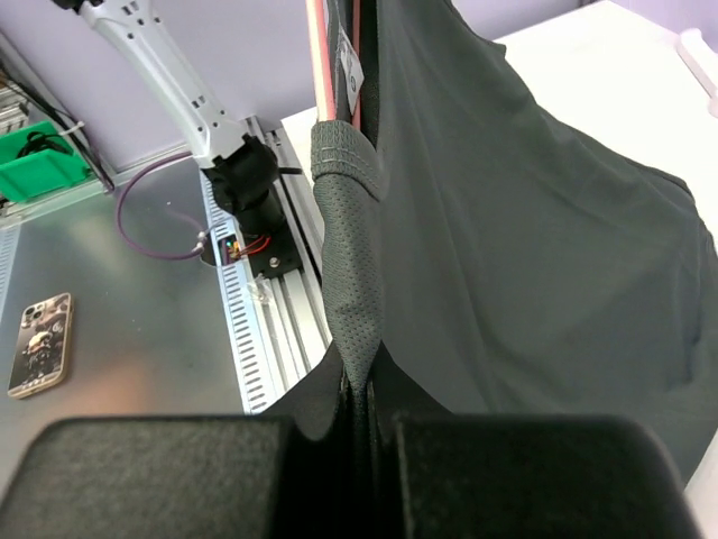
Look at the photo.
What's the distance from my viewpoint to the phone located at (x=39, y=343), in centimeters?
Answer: 59.8
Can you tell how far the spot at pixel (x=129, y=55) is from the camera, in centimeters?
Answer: 45.4
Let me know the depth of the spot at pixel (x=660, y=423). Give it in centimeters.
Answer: 39.7
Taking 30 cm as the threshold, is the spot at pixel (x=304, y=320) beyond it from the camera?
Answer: yes
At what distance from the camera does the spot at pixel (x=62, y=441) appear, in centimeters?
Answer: 3.2
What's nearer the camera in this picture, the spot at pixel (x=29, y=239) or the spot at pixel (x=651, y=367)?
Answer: spot at pixel (x=651, y=367)
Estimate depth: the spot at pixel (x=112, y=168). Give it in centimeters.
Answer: 81.8
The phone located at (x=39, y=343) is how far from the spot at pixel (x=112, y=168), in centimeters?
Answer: 36.7
